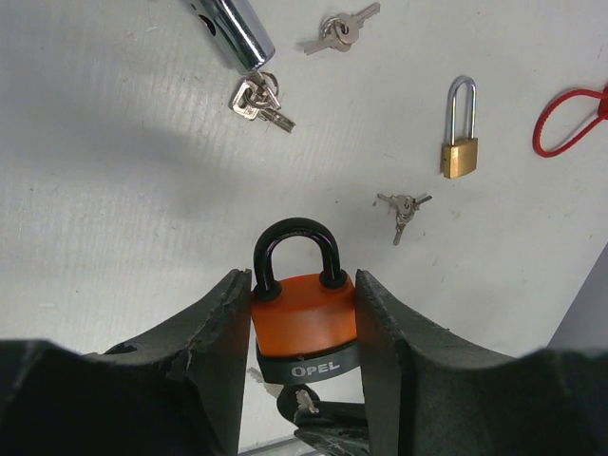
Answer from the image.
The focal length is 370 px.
Tell me how long the brass padlock at (459, 151) is, end to end. Use millimetres. 74mm
Which of these two is further from the camera: the brass padlock at (459, 151), the orange padlock at (302, 315)? the brass padlock
